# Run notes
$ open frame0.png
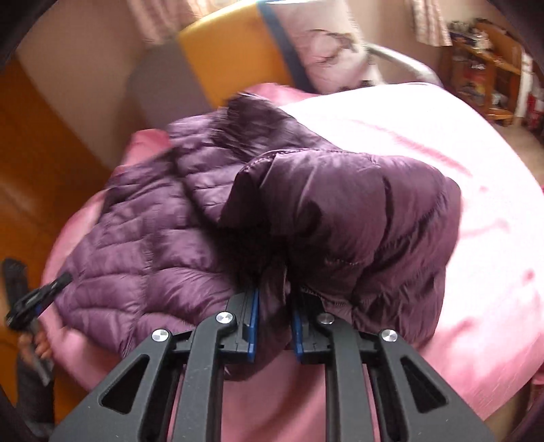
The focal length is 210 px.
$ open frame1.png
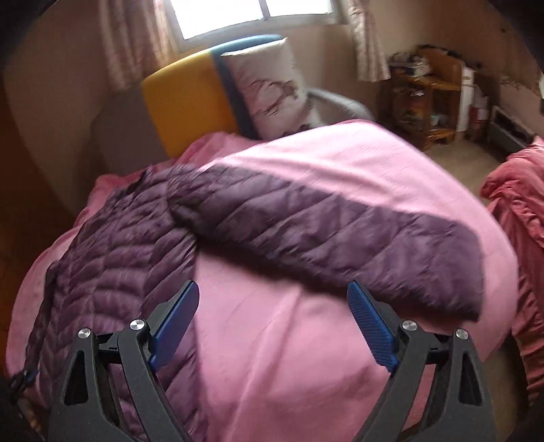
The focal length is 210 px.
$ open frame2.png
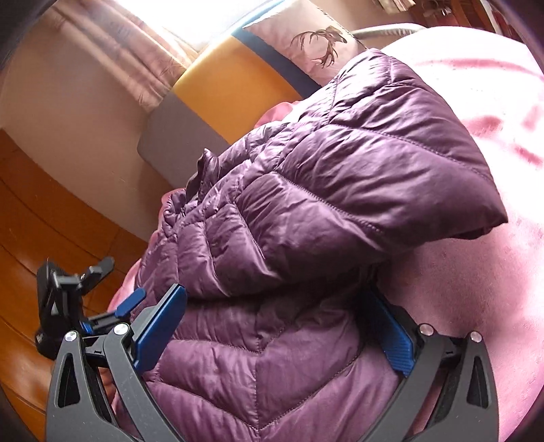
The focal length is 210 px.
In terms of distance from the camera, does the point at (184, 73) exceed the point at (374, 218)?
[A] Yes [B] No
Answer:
A
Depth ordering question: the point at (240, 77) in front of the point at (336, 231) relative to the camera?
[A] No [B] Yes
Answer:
A
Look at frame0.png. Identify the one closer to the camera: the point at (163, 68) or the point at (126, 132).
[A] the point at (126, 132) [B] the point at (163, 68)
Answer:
B
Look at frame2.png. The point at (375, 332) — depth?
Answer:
3 inches.
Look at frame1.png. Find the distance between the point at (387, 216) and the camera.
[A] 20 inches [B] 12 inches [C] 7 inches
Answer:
B
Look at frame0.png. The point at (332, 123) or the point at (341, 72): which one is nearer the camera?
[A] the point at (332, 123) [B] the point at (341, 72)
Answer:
A
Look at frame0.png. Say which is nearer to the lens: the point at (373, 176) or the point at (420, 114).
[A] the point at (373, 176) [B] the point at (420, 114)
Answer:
A
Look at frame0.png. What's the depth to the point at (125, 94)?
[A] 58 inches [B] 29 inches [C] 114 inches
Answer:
B
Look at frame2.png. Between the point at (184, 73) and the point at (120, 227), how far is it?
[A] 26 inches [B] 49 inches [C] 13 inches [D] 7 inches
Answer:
B
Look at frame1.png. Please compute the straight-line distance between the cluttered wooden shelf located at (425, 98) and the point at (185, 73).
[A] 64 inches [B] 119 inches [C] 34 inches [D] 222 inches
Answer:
A
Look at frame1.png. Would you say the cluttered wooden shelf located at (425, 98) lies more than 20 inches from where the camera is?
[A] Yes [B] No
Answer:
A
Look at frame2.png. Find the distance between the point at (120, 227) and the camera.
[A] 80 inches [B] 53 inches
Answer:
B
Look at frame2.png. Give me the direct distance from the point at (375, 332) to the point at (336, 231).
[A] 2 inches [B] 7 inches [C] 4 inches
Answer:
A
